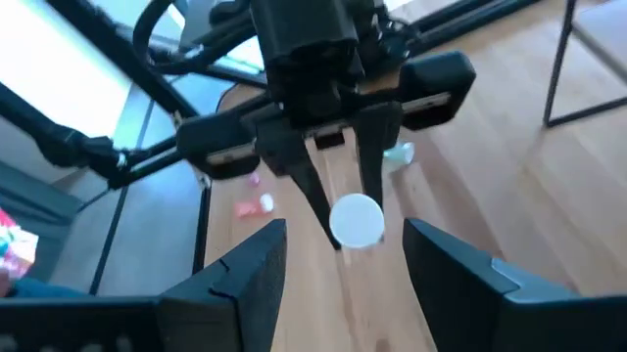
Let me know the depth of the surface at (427, 117).

Approximately 0.226 m.

What's the camera's distance to the surface at (78, 88)?

Approximately 2.645 m.

What's the depth to the surface at (24, 179)?

Approximately 2.025 m.

Which is further into the scene, the surface at (608, 201) or the surface at (327, 49)?

The surface at (608, 201).

